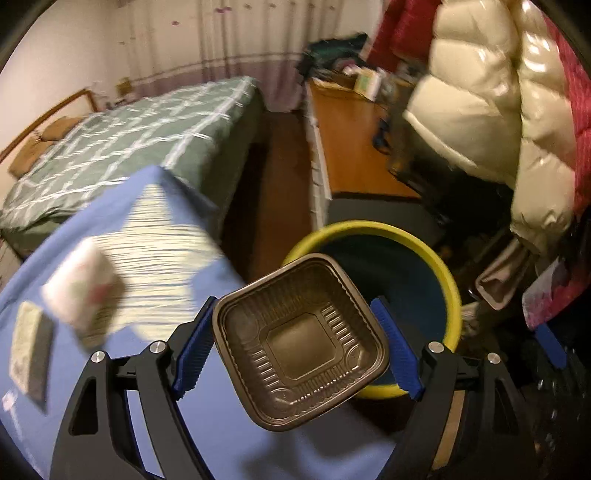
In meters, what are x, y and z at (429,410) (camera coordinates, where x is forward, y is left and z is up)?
(0.041, -0.038, -0.046)

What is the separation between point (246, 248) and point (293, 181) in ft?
2.199

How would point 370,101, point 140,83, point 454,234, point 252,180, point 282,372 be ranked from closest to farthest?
1. point 282,372
2. point 454,234
3. point 370,101
4. point 252,180
5. point 140,83

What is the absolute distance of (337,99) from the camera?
1.147m

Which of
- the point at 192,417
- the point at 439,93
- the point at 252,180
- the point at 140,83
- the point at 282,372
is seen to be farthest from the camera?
the point at 140,83

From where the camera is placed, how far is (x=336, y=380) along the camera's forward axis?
0.284 feet

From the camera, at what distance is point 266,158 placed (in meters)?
1.839

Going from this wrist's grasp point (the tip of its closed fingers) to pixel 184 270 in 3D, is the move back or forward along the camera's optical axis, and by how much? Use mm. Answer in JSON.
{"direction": "forward", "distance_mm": 77}

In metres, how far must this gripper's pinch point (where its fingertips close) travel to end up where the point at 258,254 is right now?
1.111

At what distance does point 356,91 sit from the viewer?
1273 millimetres

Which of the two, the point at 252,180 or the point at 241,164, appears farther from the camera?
the point at 252,180

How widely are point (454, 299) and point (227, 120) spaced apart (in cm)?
113.0

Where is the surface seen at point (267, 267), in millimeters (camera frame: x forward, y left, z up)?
(1180, 130, -125)

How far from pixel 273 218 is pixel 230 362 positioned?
1.332 m

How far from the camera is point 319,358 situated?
9.5cm

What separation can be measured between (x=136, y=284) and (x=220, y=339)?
0.168m

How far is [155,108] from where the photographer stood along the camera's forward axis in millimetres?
1215

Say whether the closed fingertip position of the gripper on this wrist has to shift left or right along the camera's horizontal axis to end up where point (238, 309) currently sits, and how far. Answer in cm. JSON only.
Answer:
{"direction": "left", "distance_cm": 2.6}

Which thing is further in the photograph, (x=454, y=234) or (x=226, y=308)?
(x=454, y=234)

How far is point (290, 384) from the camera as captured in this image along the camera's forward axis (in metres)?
0.089

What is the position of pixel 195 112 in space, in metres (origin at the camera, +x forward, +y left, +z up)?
(0.988, 0.518, 0.698)

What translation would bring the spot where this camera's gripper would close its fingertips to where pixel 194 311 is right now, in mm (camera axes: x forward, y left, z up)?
(52, 88, -26)

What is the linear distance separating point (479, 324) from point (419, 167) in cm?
42.7

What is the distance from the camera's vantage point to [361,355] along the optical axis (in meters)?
0.091

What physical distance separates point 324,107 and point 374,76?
0.489 m

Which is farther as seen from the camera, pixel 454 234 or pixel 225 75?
pixel 225 75

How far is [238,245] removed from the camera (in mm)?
1261
